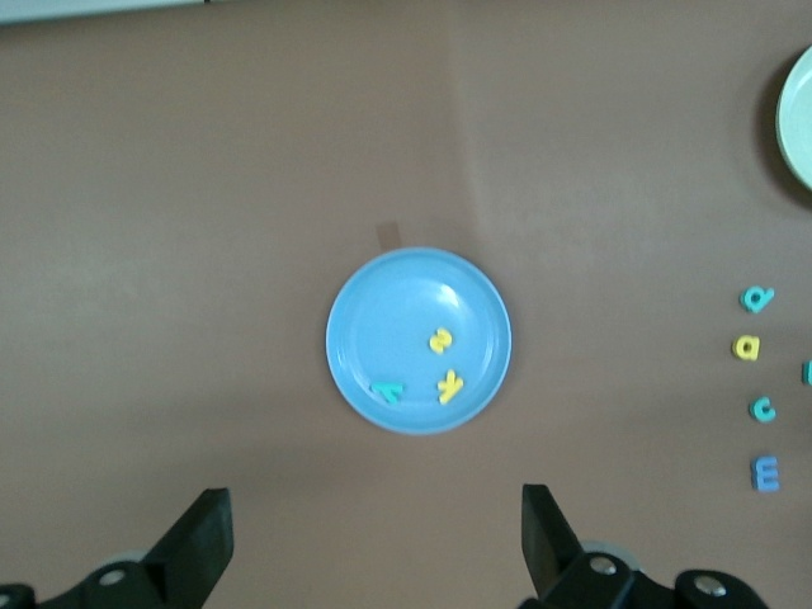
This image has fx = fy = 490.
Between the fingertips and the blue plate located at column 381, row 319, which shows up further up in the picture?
the blue plate located at column 381, row 319
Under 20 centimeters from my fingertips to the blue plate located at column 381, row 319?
no
